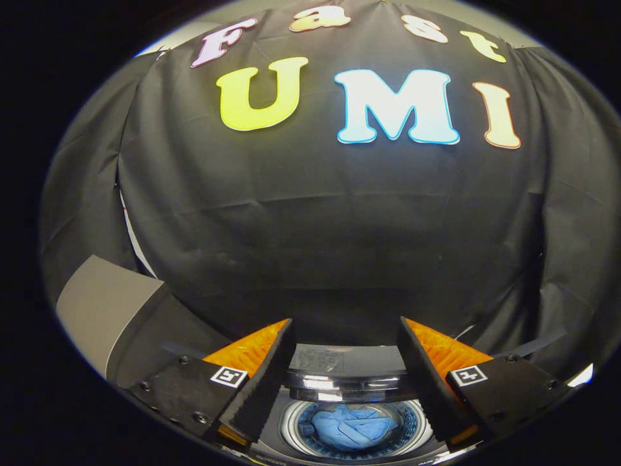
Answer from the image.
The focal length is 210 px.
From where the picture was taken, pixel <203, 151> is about 59.2 cm away.
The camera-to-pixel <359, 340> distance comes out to 83.4 cm.
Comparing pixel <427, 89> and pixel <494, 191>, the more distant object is pixel <494, 191>.
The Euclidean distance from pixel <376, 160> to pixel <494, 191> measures 41.7 cm.
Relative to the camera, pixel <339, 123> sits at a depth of 51.2 cm.
